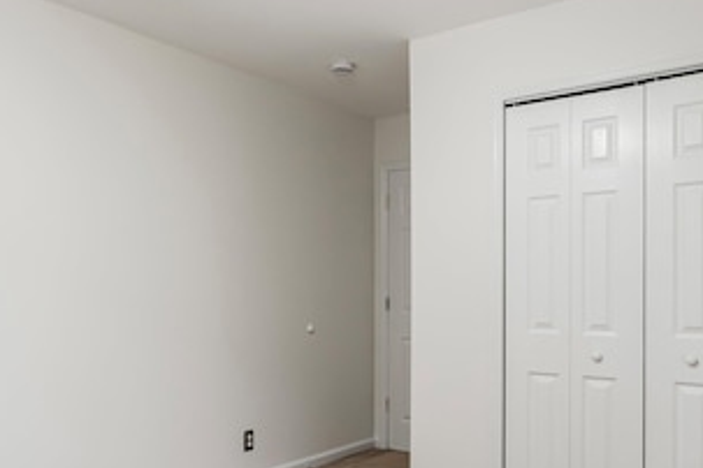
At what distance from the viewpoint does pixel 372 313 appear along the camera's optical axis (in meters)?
4.99

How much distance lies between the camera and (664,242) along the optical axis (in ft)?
9.11

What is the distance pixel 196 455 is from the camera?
11.8 ft

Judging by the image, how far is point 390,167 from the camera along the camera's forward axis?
16.6 ft

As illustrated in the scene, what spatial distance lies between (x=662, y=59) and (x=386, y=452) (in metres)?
3.14

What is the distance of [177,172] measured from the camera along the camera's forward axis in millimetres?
3660

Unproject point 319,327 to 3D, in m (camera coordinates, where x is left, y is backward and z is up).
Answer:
(0.22, -4.49, -0.65)

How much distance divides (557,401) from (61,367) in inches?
89.2

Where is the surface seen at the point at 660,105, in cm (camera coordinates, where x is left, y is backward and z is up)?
(-126, -285, 51)

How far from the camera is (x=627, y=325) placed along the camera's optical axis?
2.85 metres

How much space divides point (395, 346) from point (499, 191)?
2017 mm

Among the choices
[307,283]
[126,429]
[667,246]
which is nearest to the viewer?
[667,246]

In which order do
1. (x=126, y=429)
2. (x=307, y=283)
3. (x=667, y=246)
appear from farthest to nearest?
(x=307, y=283), (x=126, y=429), (x=667, y=246)

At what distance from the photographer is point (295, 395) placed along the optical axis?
4.28 metres

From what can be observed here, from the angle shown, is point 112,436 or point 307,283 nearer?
point 112,436

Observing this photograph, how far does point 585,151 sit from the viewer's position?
3.02 metres

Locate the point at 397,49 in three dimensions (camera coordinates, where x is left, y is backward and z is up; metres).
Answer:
(-0.24, -3.66, 0.95)

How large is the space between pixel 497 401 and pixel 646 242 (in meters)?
0.97

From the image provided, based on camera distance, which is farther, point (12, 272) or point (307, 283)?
point (307, 283)

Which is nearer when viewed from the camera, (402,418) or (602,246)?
(602,246)

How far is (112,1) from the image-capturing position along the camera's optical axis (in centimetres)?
311

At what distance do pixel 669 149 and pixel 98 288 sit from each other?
2604 millimetres

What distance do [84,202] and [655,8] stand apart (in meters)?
2.63
